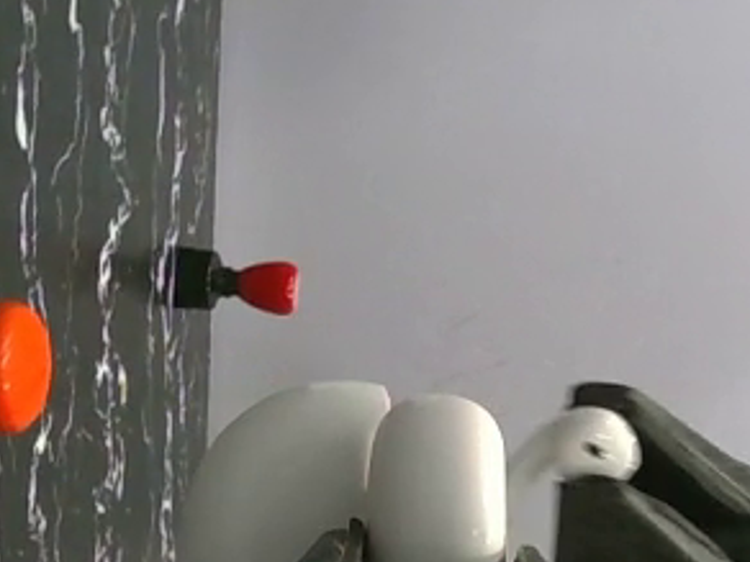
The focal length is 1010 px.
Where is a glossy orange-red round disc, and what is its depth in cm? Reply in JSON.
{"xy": [3, 370], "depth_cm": 35.8}
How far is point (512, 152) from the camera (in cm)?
76.6
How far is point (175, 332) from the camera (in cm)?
66.4
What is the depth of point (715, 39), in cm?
73.6
